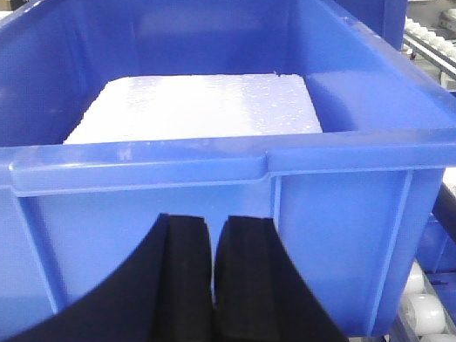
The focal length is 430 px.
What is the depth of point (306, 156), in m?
0.206
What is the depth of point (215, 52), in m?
0.648
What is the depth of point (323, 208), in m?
0.242
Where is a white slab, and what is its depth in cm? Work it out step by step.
Position in the image: (195, 109)
Edge pixels: (85, 111), (311, 101)
Size in the image = √((311 - 85)² + (111 - 101)²) = 226 px
Actual size ≈ 25.4 cm
Depth = focal length · actual size / size in the image = 430 · 25.4 / 226 = 48.3 cm
